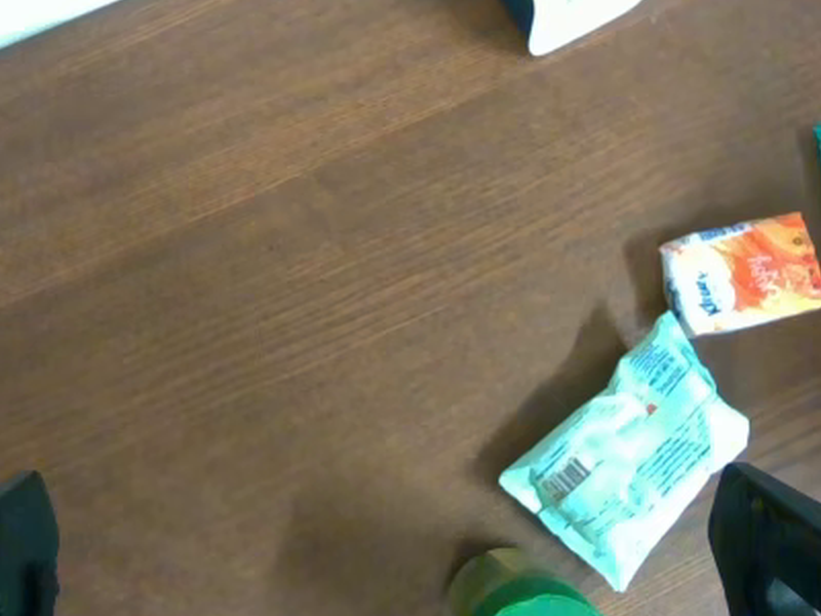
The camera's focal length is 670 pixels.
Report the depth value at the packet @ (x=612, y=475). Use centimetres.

approximately 34.1 cm

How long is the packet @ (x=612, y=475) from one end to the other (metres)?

approximately 0.112 m

